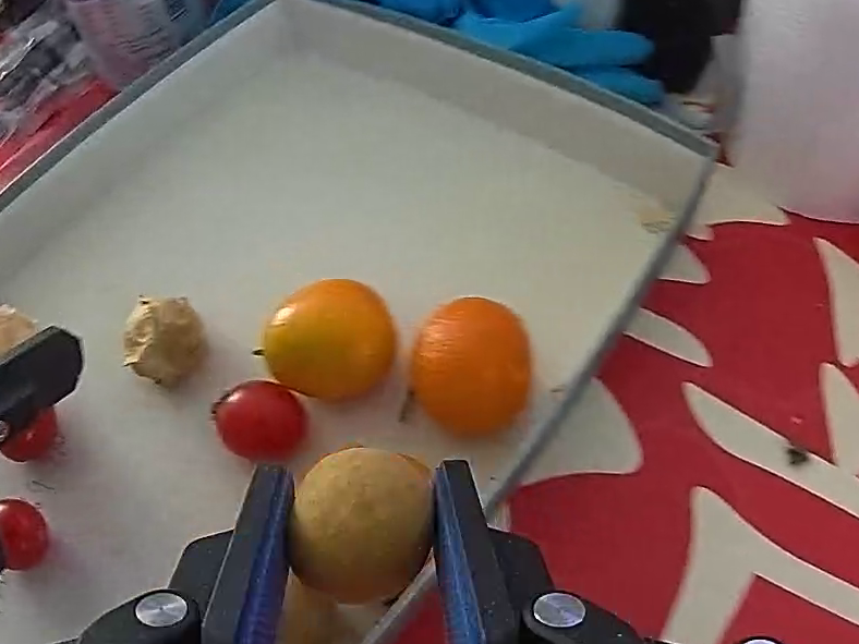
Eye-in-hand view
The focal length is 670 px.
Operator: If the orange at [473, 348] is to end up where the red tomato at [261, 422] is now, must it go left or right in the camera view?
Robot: left
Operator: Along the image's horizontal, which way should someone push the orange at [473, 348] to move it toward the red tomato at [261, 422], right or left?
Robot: left
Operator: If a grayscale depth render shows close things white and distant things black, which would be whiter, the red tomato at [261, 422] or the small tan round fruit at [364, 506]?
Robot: the small tan round fruit
